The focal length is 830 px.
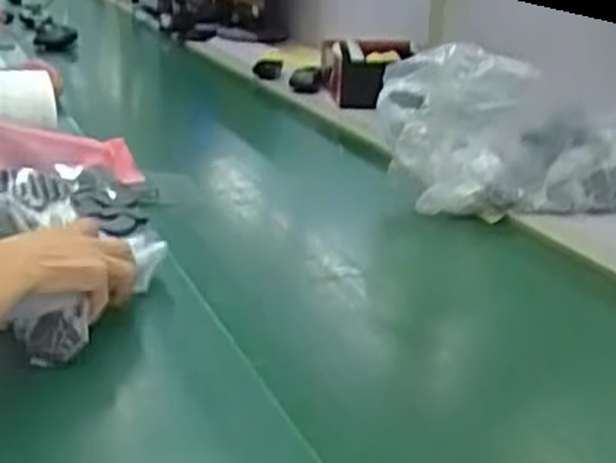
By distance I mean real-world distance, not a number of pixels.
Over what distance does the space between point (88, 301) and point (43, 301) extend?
4.2 cm

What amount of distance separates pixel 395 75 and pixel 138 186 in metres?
0.332

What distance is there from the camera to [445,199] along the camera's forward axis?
970 millimetres

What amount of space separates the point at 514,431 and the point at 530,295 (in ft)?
0.651

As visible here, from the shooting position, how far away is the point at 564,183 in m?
1.008

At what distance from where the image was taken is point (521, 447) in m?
1.069

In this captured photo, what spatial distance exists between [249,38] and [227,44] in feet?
0.333

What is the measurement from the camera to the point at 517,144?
43.38 inches

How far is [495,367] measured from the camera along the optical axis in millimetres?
1062

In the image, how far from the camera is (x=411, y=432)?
3.585ft

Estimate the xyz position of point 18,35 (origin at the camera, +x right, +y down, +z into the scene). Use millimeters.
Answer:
(-778, -525, 2238)

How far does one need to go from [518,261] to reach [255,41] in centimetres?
128.3

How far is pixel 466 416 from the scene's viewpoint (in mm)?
1078

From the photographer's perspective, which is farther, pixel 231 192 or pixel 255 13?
pixel 255 13

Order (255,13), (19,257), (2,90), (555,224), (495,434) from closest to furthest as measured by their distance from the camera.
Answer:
(19,257) < (555,224) < (495,434) < (2,90) < (255,13)

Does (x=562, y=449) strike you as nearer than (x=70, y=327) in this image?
No

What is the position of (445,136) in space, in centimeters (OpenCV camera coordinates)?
(17.1, -11.7, 102.7)

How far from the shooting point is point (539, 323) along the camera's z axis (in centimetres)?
101.7

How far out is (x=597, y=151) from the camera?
1.071 m

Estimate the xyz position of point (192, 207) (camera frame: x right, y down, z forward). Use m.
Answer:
(-0.134, -0.028, 0.966)

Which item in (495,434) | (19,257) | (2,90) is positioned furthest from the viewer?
(2,90)

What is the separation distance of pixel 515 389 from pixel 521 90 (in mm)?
388

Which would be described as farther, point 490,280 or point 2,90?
point 2,90
